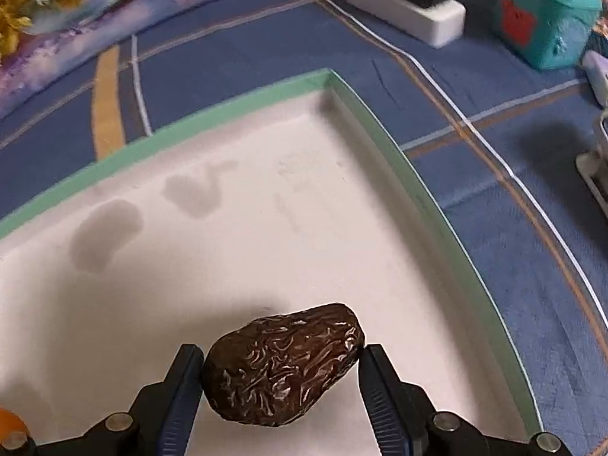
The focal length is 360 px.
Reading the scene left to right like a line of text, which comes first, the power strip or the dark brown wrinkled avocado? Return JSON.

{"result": "the dark brown wrinkled avocado"}

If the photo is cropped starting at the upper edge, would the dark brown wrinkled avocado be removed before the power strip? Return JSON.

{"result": "no"}

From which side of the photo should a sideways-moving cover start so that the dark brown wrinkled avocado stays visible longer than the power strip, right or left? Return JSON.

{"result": "right"}

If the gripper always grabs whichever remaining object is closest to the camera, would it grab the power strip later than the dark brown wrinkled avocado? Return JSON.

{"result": "yes"}

